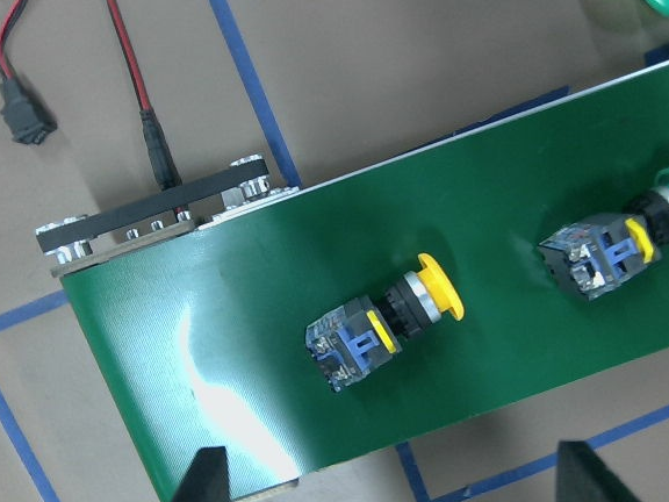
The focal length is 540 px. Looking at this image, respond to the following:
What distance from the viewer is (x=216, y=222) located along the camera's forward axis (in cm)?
27.7

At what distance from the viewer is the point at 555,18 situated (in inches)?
13.32

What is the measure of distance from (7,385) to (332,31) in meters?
0.313

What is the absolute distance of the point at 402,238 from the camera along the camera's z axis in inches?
11.06

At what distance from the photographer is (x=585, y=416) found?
37.9 centimetres

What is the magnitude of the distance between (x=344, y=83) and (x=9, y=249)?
237 mm

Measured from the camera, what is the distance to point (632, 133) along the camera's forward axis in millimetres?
277

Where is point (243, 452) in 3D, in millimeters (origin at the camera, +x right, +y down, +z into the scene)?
(-50, 110, 293)

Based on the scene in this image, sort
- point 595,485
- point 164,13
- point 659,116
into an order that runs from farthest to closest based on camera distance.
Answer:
1. point 164,13
2. point 659,116
3. point 595,485

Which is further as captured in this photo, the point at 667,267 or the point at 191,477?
the point at 667,267

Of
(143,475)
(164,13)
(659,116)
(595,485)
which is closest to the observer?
(595,485)

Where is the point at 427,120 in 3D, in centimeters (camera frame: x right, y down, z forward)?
(6.0, -8.3, 34.5)

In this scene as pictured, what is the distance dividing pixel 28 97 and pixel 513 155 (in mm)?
282

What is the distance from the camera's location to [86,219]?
0.919ft

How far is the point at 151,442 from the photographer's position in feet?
0.956

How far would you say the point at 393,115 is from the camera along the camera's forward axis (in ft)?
1.128

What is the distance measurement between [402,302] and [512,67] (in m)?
0.180

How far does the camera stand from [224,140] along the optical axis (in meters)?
0.342

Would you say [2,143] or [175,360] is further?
[2,143]

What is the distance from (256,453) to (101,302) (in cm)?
11.5

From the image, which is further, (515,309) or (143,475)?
(143,475)

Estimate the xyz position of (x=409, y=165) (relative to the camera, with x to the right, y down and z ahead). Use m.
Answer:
(0.038, -0.044, 0.275)

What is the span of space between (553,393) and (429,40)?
9.99 inches
